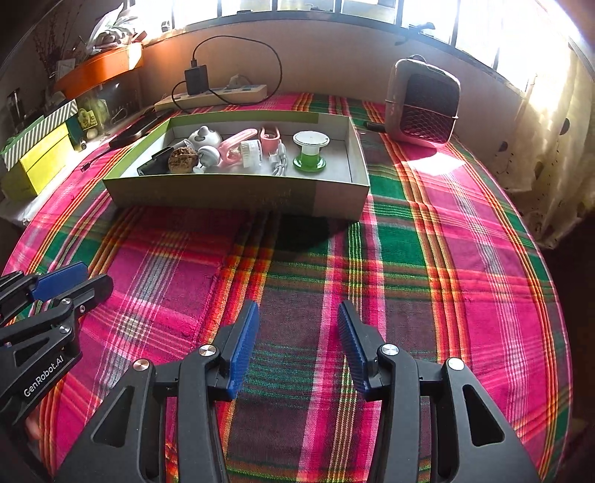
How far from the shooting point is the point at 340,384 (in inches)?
4.05

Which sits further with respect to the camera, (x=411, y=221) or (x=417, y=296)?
(x=411, y=221)

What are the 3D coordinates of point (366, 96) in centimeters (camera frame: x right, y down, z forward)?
(16.6, -36.1, 43.2)

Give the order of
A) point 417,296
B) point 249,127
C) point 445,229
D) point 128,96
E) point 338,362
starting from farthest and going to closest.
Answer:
1. point 128,96
2. point 249,127
3. point 445,229
4. point 417,296
5. point 338,362

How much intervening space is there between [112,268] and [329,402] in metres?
0.18

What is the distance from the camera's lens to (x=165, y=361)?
103mm

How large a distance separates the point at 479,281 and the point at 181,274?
229 mm

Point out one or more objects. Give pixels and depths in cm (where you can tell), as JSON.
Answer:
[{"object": "white cable", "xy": [280, 160]}, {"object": "curtain", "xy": [550, 141]}, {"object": "green-and-white spool", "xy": [311, 151], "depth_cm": 20.0}, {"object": "shallow green cardboard box", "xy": [238, 191], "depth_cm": 16.2}, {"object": "small heater", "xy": [422, 102], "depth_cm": 22.8}, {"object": "walnut", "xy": [181, 159], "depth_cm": 19.1}]

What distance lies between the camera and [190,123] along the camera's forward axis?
0.820ft

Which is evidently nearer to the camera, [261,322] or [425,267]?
[261,322]

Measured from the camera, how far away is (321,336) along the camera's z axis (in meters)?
0.12

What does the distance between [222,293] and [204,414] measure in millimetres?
91

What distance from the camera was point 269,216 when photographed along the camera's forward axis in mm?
175

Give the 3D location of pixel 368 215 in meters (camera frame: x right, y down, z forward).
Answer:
(0.060, -0.028, 0.182)

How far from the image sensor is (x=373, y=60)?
0.36m

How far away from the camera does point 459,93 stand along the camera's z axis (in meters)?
0.21

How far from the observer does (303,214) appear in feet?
0.57

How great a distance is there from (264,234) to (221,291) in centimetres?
5.2
